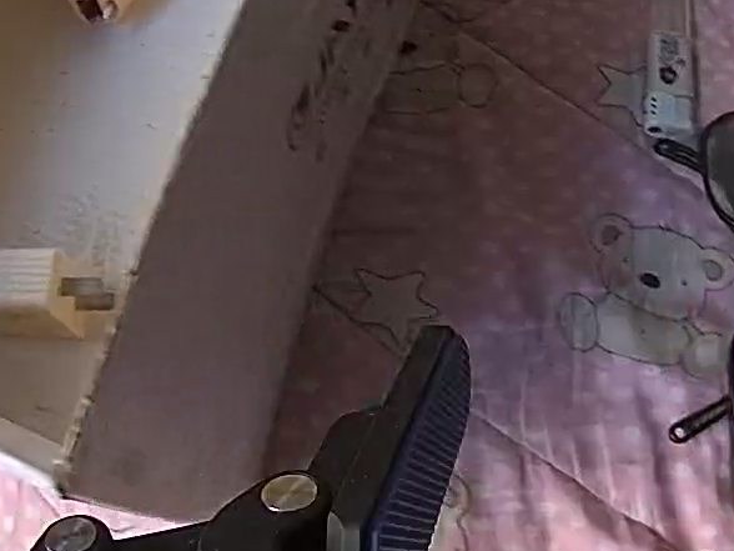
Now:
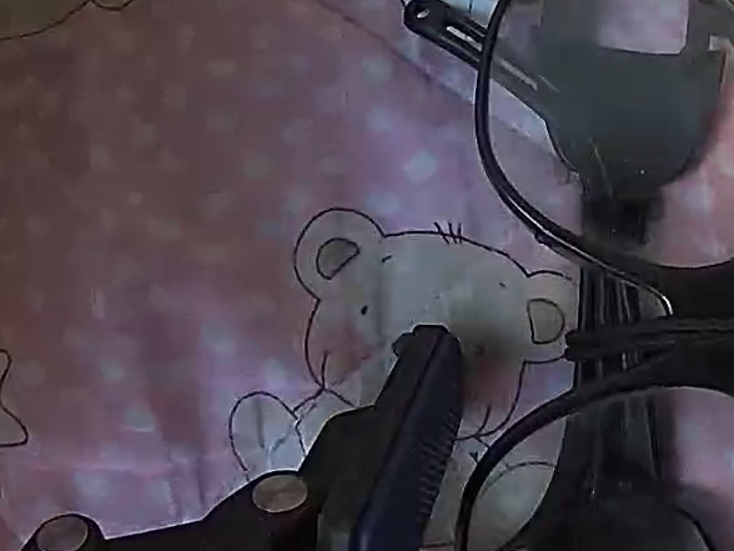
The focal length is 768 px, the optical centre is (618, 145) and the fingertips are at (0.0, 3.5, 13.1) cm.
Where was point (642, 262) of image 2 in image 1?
out of view
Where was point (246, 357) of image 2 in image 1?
[570, 277]
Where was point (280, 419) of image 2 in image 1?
[585, 306]
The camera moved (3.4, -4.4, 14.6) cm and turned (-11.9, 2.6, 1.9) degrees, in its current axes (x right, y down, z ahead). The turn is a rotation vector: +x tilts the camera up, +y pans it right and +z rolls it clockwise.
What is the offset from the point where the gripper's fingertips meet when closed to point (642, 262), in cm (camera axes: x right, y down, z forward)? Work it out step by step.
In image 1: out of view, so can't triangulate
Estimated depth ≈ 13.4 cm
Right of the camera = (x − centre x) × depth ÷ focal length = (642 − 618) × 13.4 ÷ 768 = 0.4 cm
Down from the camera = (y − centre y) × depth ÷ focal length = (262 − 145) × 13.4 ÷ 768 = 2.0 cm
From the fingertips = (right, down, depth) − fingertips = (0.4, 2.0, 13.4) − (0.0, 3.5, 13.1) = (0.4, -1.5, 0.3) cm
Would closing now pinch that exact spot? maybe
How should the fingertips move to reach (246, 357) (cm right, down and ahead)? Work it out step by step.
In image 1: (570, 277)
Lens distortion: too large to triangulate
Estimated depth ≈ 11.3 cm
Right of the camera ≈ -6.2 cm
Down from the camera ≈ 3.5 cm
From the fingertips = (right, down, depth) − fingertips = (-6.2, 3.5, 11.3) − (0.0, 3.5, 13.1) = (-6.2, 0.0, -1.8) cm
Would closing now pinch that exact spot? no
